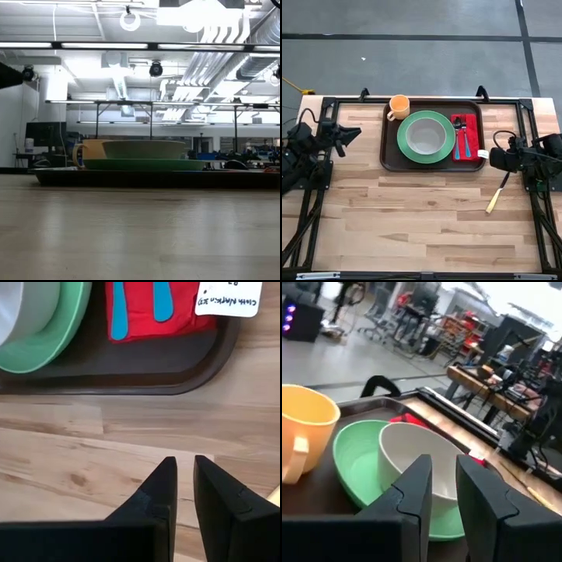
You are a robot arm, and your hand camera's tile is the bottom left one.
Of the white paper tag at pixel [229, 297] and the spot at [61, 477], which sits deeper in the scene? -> the spot at [61, 477]
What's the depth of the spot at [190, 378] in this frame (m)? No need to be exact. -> 0.23 metres
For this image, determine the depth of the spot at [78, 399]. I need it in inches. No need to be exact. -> 13 inches
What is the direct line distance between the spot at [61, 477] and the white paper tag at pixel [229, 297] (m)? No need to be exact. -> 0.33 metres
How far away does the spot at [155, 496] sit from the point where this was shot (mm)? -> 67 millimetres
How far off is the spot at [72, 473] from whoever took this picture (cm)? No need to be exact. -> 38 centimetres
